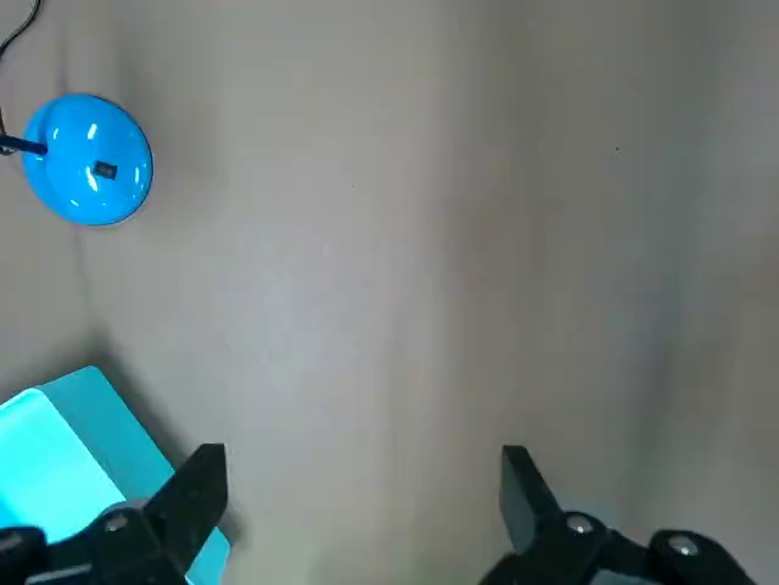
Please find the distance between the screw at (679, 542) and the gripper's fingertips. ~0.092 m.
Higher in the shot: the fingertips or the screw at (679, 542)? The fingertips.
